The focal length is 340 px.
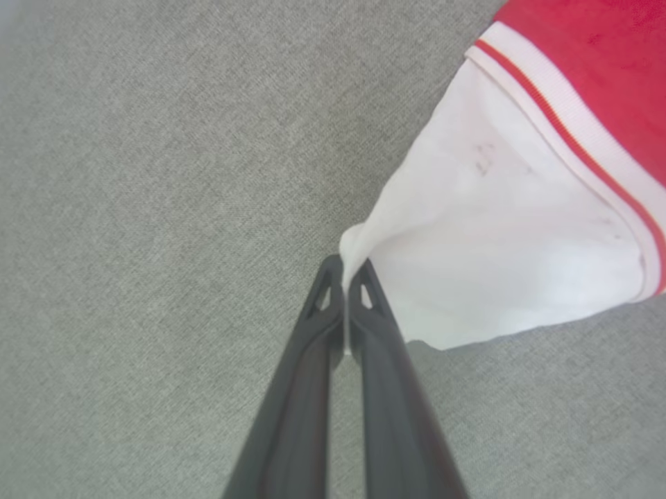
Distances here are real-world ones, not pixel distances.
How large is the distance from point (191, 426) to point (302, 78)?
177 mm

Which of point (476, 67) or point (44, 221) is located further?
point (44, 221)

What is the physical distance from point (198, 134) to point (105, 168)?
0.057 meters

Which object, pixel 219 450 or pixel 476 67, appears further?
pixel 219 450

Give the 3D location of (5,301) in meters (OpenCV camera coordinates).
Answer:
(-0.189, 0.030, 0.205)

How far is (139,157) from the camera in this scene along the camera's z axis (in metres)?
0.176

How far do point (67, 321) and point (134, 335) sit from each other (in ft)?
0.144

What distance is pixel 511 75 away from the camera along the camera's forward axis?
0.127 meters

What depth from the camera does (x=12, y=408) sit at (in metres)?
0.208

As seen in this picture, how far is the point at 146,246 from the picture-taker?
0.176 m

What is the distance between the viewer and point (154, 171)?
6.85 inches

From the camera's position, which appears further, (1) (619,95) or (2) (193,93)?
(2) (193,93)

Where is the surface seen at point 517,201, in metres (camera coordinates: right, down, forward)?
(0.071, -0.019, 0.124)

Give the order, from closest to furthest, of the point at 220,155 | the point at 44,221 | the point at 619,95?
1. the point at 619,95
2. the point at 220,155
3. the point at 44,221

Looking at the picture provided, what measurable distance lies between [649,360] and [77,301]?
27.6 cm

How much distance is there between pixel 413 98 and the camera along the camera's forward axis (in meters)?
0.141

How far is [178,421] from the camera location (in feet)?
0.580

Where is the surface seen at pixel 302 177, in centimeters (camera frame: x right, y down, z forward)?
(-1.4, -3.3, 15.5)

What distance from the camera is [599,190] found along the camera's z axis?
117 mm

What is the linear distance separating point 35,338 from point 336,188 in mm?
191

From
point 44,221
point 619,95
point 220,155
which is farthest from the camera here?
point 44,221

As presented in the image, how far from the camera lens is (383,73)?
144 mm

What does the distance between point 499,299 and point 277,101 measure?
0.424 ft
